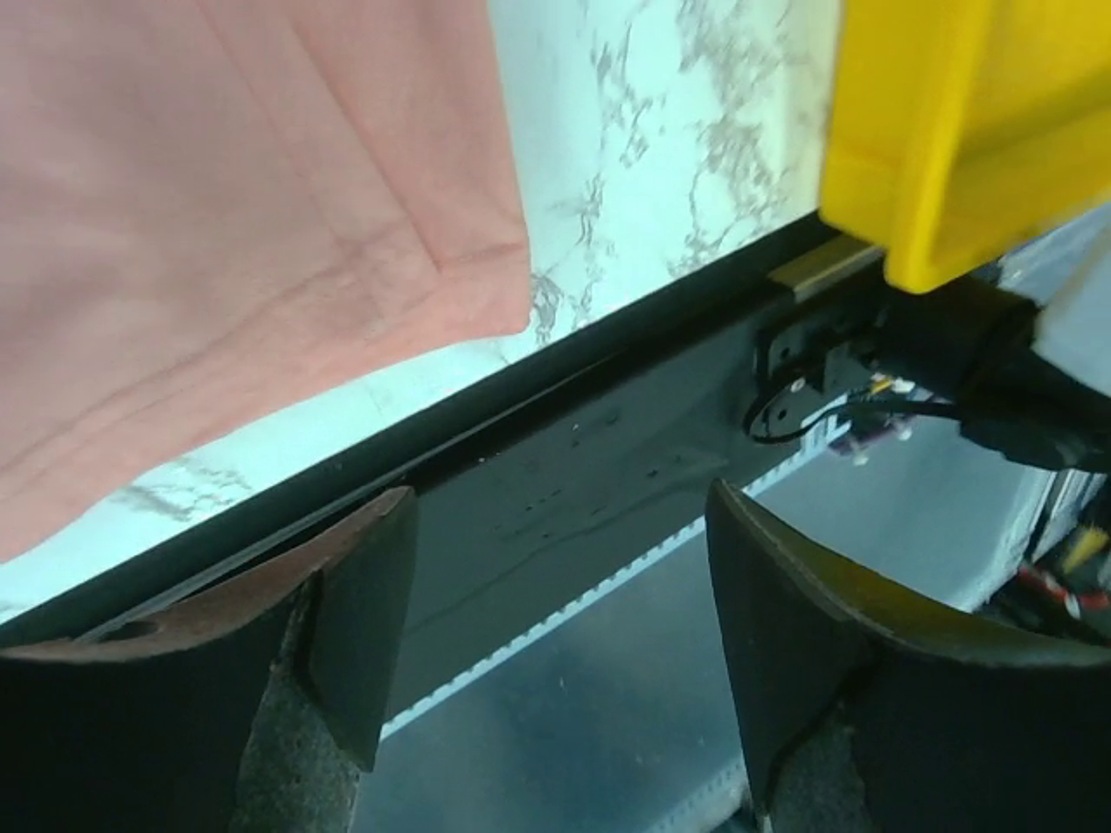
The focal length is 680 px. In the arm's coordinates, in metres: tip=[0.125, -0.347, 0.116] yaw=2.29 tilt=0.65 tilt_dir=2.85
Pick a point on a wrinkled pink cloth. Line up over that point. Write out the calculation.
Wrinkled pink cloth: pixel (261, 203)
Spot straight below the gripper: (392, 340)
Gap right in the image: about -0.029 m
Gap up in the image: about 0.047 m
Image right, in the arm's axes = (cos(yaw), sin(yaw)) = (cos(2.29), sin(2.29)) = (-0.659, 0.752)
Image up, in the arm's axes = (-sin(yaw), cos(yaw)) = (-0.752, -0.659)
Move = gap right * image right + gap up * image up = -0.029 * (-0.659, 0.752) + 0.047 * (-0.752, -0.659) = (-0.016, -0.053) m
Target = tip + move = (0.125, -0.347) + (-0.016, -0.053) = (0.109, -0.400) m
Length of the move = sqrt((-0.016)^2 + (-0.053)^2) = 0.055 m
Lined up to begin with (within 0.02 m)? 0.055 >= 0.02, so no
